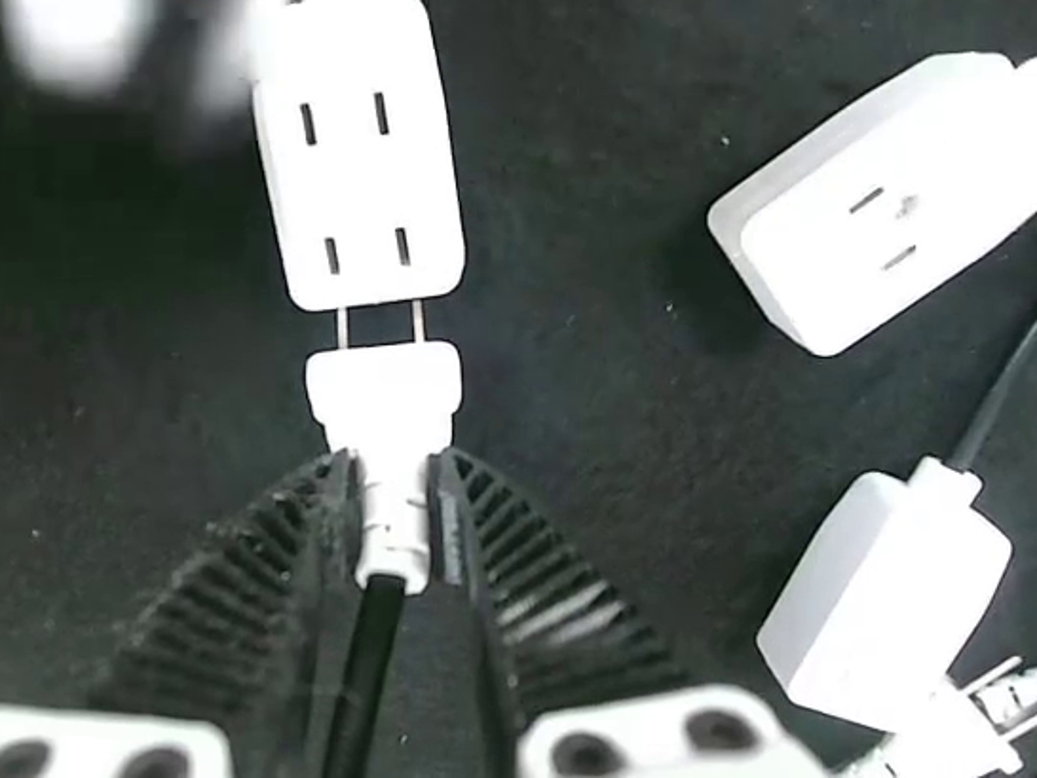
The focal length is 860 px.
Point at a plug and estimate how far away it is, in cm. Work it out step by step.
Position in the image: (927, 171)
Endpoints: (855, 104), (964, 266)
Size in the image = √((964 - 855)² + (266 - 104)²) = 195 px
Physical size ≈ 3.2 cm
Distance = focal length × physical size / size in the image = 860 × 3.2 / 195 = 14.1 cm
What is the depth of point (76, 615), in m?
0.202
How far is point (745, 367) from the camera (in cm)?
17.5
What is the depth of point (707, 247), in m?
0.163
